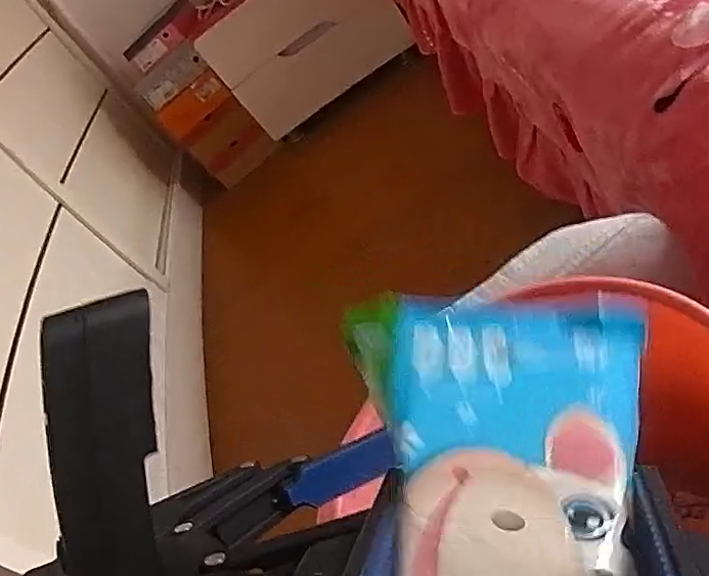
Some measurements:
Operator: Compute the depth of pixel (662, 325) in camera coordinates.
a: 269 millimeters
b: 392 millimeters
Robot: a
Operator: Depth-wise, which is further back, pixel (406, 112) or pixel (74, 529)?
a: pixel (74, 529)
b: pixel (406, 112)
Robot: b
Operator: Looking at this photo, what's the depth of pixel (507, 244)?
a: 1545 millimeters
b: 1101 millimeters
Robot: b
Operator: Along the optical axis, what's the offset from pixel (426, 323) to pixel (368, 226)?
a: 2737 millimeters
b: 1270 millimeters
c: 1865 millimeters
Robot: b
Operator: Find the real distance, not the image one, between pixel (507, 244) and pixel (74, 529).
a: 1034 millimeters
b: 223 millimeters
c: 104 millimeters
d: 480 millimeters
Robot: a
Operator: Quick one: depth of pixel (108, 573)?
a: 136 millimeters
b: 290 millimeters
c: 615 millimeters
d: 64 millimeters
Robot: a
